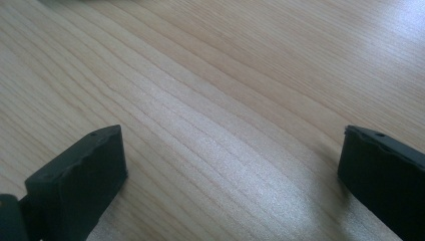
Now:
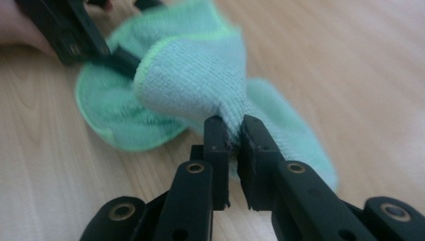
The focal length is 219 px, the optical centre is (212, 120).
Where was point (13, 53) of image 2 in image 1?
out of view
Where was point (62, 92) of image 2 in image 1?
out of view
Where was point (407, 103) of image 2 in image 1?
out of view
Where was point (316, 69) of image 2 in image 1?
out of view
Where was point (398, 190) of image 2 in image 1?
out of view
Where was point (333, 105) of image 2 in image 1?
out of view
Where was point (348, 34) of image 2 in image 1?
out of view
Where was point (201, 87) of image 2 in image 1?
out of view
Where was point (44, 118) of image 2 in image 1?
out of view
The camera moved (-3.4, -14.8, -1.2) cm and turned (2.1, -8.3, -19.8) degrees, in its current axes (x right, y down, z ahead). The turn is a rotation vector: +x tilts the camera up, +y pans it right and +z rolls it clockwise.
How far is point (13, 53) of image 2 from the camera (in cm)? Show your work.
In image 1: out of view, so can't triangulate
Estimated depth ~ 23.2 cm
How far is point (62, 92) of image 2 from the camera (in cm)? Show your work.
In image 1: out of view, so can't triangulate
Estimated depth ~ 21.0 cm
